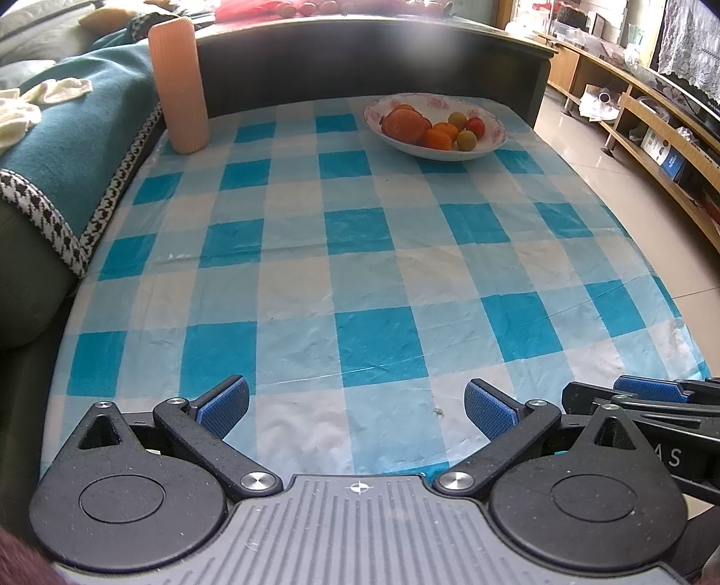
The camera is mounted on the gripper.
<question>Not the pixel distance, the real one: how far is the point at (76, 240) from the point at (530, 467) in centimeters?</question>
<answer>~36.5 centimeters</answer>
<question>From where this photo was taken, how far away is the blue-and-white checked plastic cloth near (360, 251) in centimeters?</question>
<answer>The depth is 27.8 centimeters.</answer>
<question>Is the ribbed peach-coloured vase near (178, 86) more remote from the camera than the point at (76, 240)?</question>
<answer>Yes</answer>
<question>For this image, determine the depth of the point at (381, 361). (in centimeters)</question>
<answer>That's 22.1 centimeters.</answer>
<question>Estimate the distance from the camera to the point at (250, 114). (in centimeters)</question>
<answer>I'd say 44.8 centimeters.</answer>
